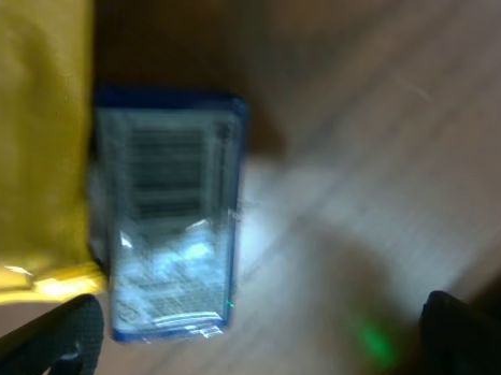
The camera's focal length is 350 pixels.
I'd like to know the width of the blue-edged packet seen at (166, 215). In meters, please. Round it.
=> The breadth of the blue-edged packet seen at (166, 215) is about 0.04 m.
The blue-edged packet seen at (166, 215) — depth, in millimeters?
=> From the lens, the blue-edged packet seen at (166, 215) is about 96 mm away.
